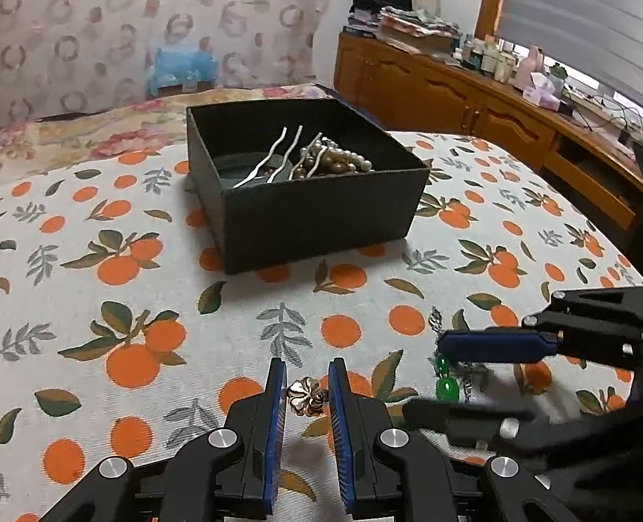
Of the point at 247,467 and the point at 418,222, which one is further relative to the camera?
the point at 418,222

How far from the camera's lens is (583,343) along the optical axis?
0.423 feet

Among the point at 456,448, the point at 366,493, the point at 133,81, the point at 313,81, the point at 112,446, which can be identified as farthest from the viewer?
the point at 313,81

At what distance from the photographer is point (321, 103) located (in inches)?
11.07

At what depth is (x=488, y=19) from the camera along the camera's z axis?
1.498 meters

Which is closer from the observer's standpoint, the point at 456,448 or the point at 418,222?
the point at 456,448

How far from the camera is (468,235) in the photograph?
0.873 ft

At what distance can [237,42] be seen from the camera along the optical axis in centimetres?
174.5

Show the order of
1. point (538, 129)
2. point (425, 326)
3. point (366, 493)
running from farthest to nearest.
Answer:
point (538, 129)
point (425, 326)
point (366, 493)

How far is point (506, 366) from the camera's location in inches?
7.04

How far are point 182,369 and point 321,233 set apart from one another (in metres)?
0.107

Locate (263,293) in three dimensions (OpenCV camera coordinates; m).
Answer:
(-0.031, 0.018, 0.192)

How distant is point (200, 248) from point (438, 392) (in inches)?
6.20

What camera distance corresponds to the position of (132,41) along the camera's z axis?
57.71 inches

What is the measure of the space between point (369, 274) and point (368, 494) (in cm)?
15.7

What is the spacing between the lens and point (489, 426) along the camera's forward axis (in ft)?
0.368

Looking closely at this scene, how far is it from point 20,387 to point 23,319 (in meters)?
0.045

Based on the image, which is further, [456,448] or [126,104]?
[126,104]

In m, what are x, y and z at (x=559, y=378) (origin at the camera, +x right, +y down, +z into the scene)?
(0.146, 0.069, 0.176)

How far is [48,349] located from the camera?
0.140m

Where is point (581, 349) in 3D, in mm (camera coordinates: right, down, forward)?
(121, 39, 131)

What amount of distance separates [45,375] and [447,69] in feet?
5.654

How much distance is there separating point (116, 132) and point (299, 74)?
4.474 ft
